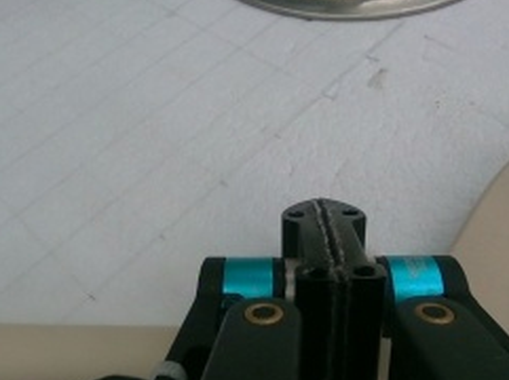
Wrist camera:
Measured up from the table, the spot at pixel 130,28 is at 0 mm.
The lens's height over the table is 107 mm.
